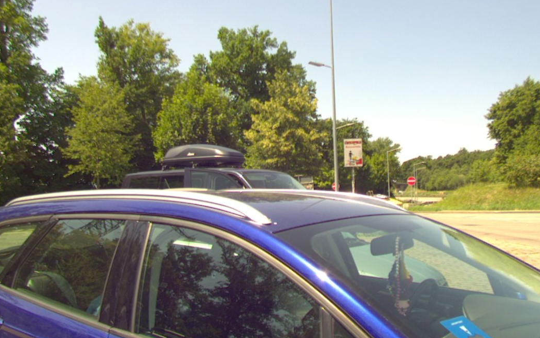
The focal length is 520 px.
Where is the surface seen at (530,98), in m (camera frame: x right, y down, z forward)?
(22.89, -5.94, 46.33)

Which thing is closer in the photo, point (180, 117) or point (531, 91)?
point (180, 117)

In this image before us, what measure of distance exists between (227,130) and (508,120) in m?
27.4

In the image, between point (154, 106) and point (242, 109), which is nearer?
point (154, 106)

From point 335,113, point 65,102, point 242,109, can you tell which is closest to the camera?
point 335,113

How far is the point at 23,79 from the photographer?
36.4m

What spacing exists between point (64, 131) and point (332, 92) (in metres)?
21.7

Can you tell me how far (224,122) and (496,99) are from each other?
1158 inches

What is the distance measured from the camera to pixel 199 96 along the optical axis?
3721 cm

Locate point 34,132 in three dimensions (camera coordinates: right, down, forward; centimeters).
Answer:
(-1759, -266, 3832)

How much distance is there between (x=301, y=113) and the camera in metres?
25.6

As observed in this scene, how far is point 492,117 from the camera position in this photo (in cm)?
5094

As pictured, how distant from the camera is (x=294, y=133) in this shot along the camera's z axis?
23880mm

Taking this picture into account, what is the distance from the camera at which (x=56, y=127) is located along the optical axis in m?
36.9

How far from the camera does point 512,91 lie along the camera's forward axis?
2000 inches

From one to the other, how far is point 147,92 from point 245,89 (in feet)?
78.1

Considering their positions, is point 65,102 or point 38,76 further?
point 65,102

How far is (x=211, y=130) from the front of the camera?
3485 cm

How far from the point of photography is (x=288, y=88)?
25.0 m

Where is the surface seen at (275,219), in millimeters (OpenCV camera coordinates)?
(28, 249, 2578)

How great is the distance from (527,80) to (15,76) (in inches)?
1722

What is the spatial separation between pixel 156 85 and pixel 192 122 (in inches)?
704

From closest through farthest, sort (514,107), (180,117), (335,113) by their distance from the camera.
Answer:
(335,113) → (180,117) → (514,107)
